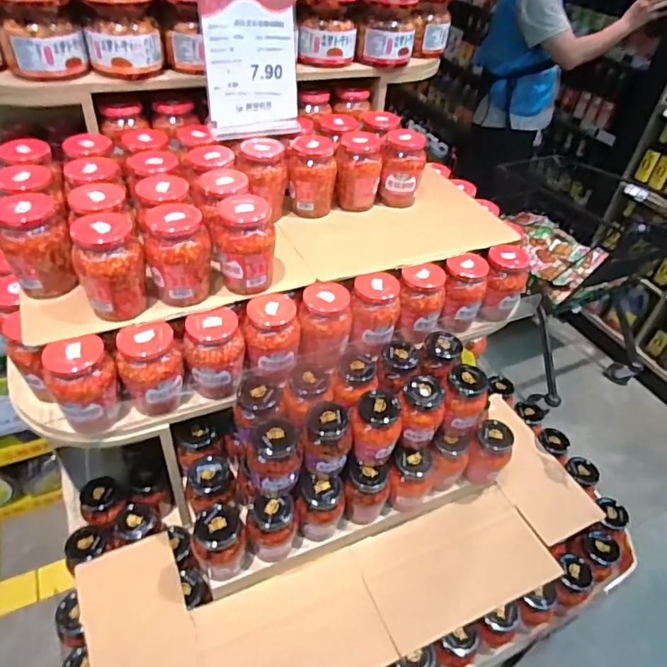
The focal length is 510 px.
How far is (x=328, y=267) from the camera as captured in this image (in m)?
0.824

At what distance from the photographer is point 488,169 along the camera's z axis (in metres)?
2.213

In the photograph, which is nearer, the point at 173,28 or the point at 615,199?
the point at 173,28

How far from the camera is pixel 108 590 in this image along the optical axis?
0.733 meters

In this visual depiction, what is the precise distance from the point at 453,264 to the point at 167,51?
0.563 m

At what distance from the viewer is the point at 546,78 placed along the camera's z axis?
203.9 centimetres

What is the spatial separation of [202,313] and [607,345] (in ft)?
7.156

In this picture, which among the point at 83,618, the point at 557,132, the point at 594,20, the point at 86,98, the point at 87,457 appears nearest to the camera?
the point at 83,618

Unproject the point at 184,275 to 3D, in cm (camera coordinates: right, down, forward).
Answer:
(-18.9, -7.3, 65.0)

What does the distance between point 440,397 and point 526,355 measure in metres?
1.770

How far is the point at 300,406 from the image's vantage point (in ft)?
2.346

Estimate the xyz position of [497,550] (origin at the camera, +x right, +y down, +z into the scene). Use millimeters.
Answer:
(260, 344, 812)

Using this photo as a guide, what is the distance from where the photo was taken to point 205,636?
0.702m

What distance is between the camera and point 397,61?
3.056 feet

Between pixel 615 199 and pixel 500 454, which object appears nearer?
pixel 500 454

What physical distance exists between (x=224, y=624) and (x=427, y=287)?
56.9 centimetres

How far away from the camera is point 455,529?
0.836 m

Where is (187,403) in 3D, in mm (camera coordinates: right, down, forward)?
(-209, 101, 732)

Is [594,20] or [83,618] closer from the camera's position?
[83,618]

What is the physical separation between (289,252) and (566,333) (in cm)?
209.6

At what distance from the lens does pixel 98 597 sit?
2.377 ft

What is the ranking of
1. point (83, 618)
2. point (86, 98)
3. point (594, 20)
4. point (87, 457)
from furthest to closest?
point (594, 20)
point (87, 457)
point (86, 98)
point (83, 618)

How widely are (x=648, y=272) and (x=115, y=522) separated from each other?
2.237 m
